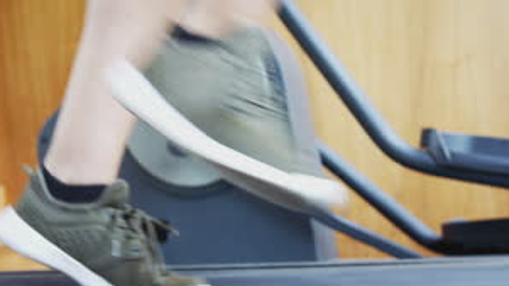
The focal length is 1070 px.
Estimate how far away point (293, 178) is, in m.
1.176
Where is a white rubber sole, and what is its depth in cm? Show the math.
Pixel: (217, 151)
Endpoints: (109, 82), (340, 207)
Apparent size = √((340 - 109)² + (207 - 82)²) = 263 px
Physical size ≈ 29.6 cm
Distance = focal length · physical size / apparent size = 1070 · 29.6 / 263 = 120.4 cm
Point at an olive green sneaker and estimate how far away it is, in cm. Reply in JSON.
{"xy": [98, 247], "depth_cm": 128.7}
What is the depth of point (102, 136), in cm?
128.8
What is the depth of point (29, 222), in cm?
132.1
